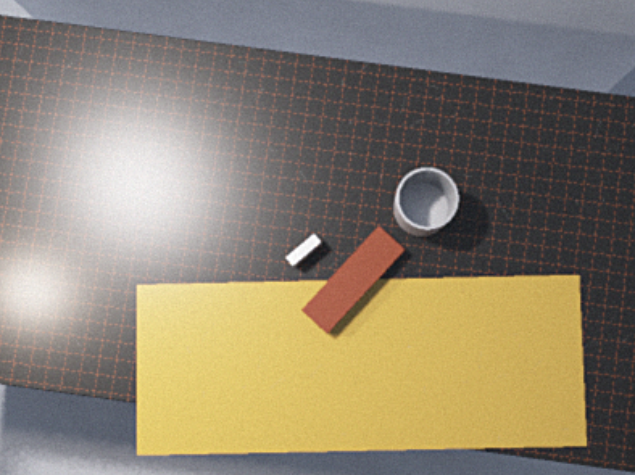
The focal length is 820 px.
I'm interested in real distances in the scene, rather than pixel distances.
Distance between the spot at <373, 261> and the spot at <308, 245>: 9.6 cm
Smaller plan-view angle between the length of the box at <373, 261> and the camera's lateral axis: 47°
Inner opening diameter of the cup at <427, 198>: 7.8 cm
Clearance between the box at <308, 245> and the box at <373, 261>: 4.4 cm
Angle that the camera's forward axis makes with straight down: 7°
